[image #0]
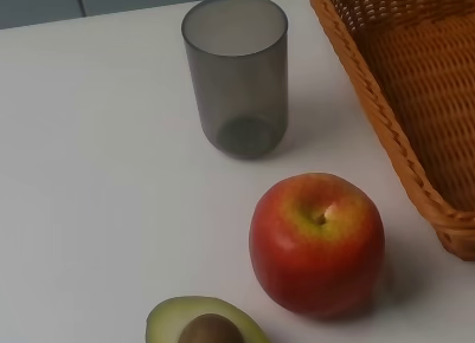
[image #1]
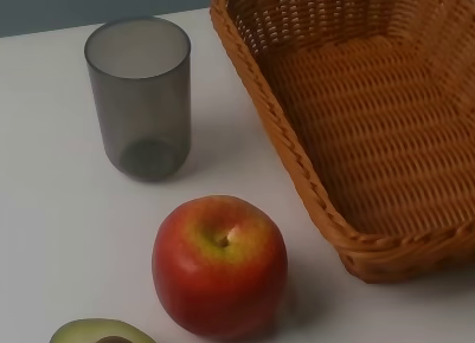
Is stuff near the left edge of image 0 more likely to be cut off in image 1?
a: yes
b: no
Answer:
a
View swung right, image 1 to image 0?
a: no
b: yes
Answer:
a
